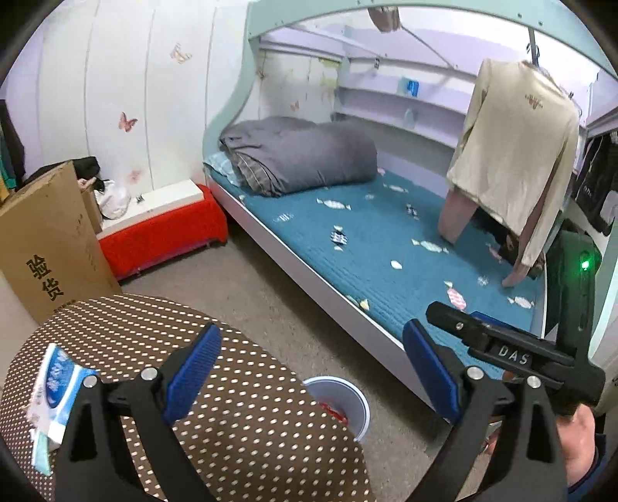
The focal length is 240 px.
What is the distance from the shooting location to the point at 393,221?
108.0cm

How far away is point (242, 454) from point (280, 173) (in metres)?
1.091

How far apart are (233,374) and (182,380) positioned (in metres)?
0.167

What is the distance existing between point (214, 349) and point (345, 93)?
6.986 ft

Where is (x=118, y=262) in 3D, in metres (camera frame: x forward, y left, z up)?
(0.986, 1.051, -0.024)

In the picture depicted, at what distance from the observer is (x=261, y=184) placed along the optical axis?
106.2cm

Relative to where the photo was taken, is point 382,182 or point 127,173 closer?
point 127,173

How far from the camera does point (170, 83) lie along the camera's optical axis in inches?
36.44

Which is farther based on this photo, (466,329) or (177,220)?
(177,220)

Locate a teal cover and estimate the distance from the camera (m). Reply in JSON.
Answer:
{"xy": [386, 247], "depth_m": 0.899}

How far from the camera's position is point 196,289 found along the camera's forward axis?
1175mm

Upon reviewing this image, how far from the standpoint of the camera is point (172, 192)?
1229mm

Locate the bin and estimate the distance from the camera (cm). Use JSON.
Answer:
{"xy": [345, 402], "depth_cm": 66.4}

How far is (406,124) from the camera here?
4.392ft

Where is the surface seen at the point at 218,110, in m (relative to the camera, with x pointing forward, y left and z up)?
(1.239, 0.592, 0.952)

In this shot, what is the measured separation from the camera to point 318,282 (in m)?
0.796

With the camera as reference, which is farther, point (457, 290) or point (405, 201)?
point (405, 201)

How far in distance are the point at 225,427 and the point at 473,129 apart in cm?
92.7

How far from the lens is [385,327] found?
62.6 cm
